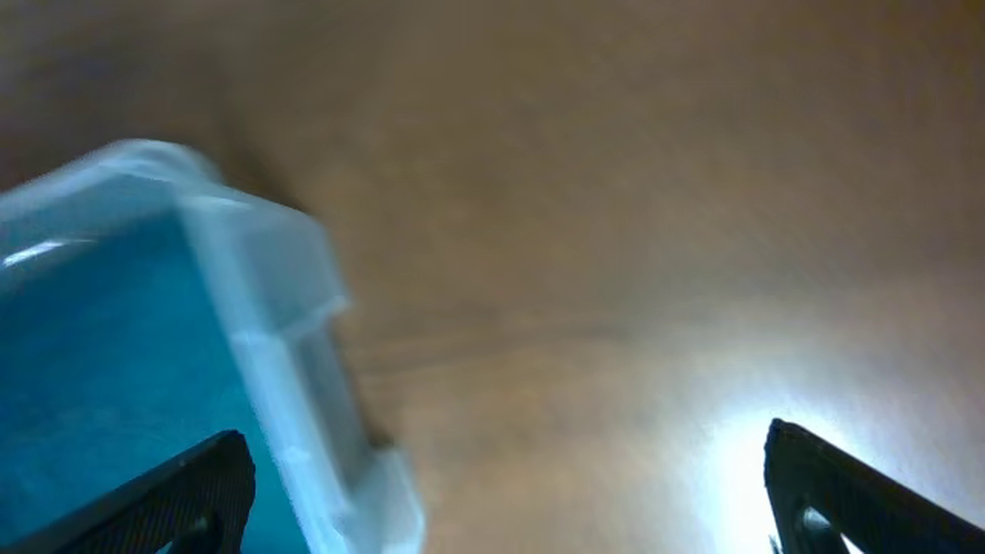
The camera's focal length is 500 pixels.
From the hand's current position, the teal garment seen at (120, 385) is to the left.
Measured along the approach axis, the fingertips are short of the teal garment by 5.2 inches.
